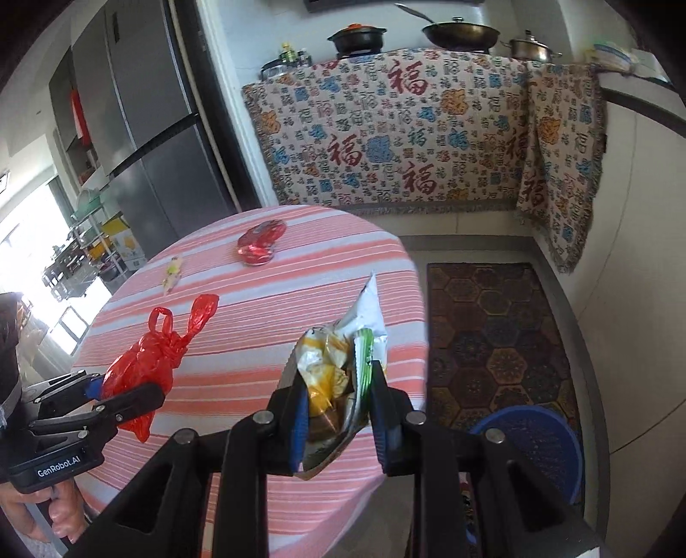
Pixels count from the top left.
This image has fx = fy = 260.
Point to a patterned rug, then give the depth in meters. 488,334, 0.717 meters
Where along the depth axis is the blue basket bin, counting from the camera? 0.345 meters
